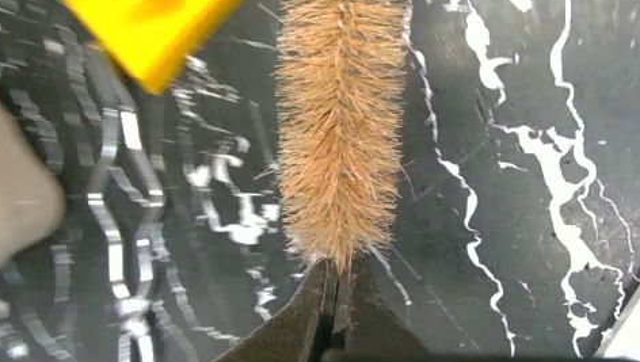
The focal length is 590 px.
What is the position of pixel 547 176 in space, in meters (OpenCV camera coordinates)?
(0.089, -0.002, 0.224)

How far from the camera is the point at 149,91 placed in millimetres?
252

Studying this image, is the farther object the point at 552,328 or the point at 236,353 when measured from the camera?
the point at 552,328

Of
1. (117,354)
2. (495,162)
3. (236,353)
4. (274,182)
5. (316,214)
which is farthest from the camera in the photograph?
(117,354)

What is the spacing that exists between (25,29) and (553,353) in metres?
0.262

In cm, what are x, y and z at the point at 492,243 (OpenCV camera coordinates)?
(7.0, 2.5, 23.3)

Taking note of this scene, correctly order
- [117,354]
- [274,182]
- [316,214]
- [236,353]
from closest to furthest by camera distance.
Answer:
[236,353] → [316,214] → [274,182] → [117,354]

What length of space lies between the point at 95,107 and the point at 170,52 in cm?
4.9

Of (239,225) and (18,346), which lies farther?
(18,346)

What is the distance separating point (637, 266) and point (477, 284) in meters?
0.063

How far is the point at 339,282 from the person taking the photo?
0.401ft

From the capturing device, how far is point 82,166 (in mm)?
268

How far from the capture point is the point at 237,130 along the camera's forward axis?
24.9 cm

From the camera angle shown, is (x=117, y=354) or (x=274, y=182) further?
(x=117, y=354)

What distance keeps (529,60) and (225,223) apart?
5.55 inches

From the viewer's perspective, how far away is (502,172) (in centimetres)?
22.7

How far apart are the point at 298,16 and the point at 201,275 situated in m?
0.175

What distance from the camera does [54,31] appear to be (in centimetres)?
26.1

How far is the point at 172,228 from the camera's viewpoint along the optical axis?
0.863 feet

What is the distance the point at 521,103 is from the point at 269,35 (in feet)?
0.338

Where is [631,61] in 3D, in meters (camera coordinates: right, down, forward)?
(0.116, -0.045, 0.210)

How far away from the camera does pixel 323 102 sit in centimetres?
11.4

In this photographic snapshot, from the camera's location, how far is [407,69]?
23.0 cm
